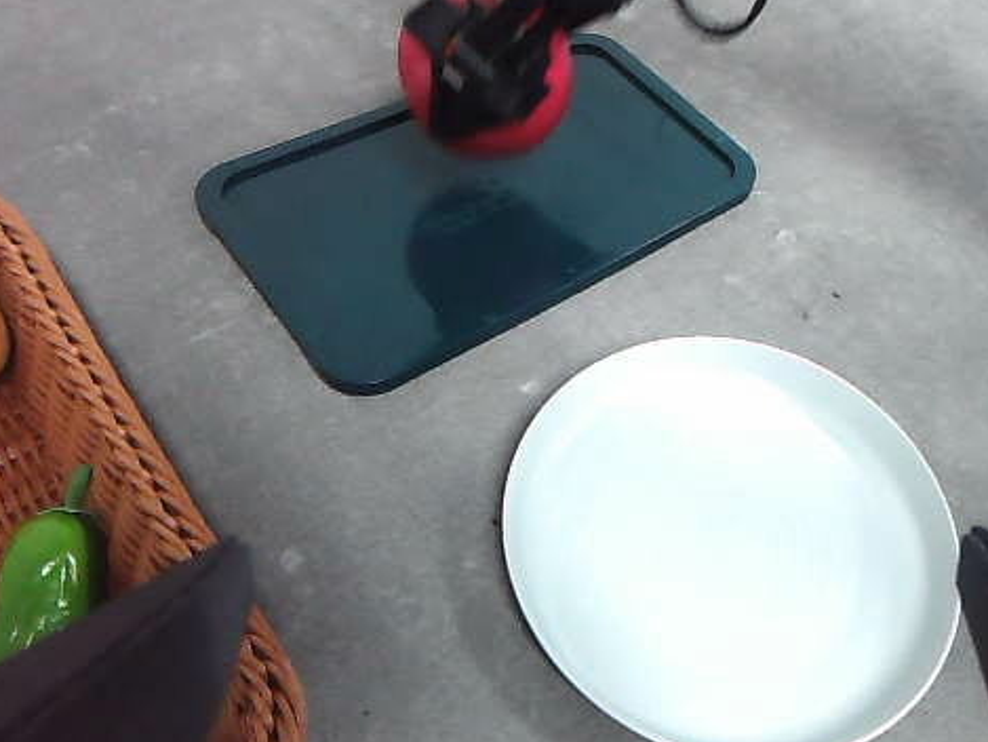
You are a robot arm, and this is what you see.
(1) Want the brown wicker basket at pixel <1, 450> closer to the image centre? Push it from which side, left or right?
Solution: Left
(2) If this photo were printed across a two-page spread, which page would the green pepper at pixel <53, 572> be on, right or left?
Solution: Left
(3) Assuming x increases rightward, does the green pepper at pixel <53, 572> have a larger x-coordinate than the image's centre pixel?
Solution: No
